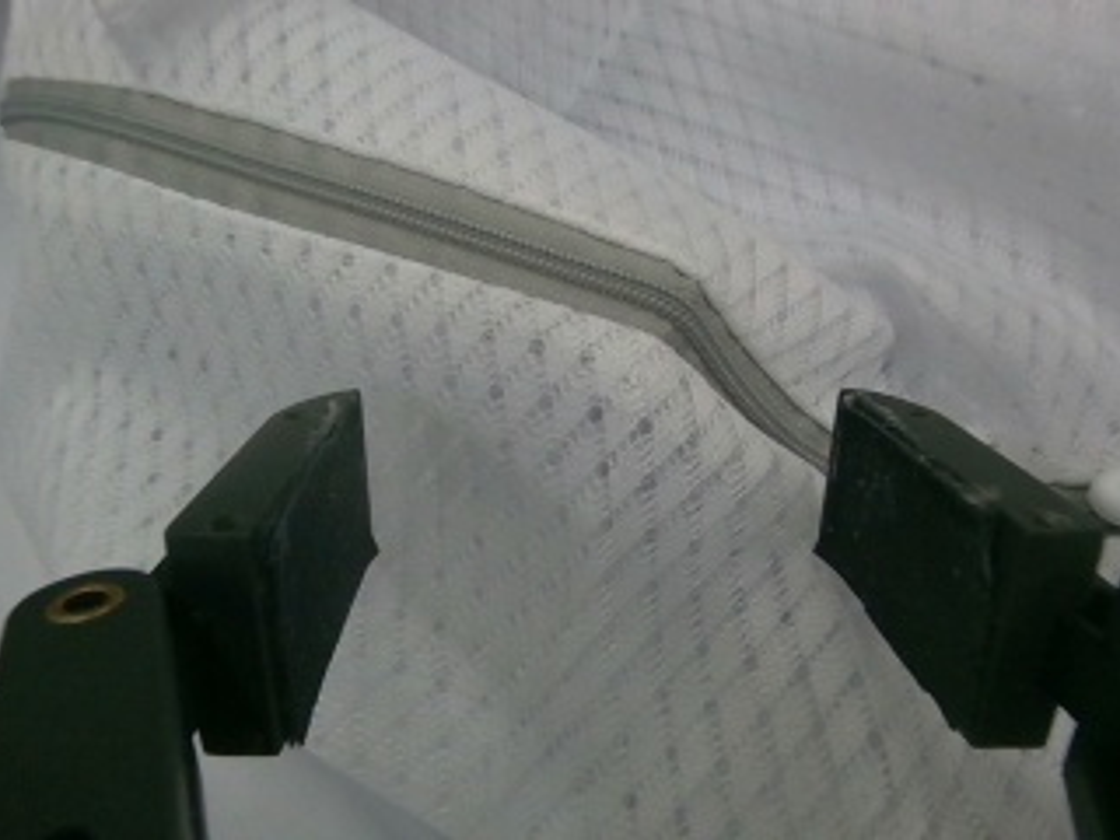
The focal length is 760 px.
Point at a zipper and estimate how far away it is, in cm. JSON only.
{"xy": [337, 194], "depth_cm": 14.3}
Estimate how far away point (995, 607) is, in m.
0.071
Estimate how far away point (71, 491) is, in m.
0.154
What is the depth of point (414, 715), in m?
0.119
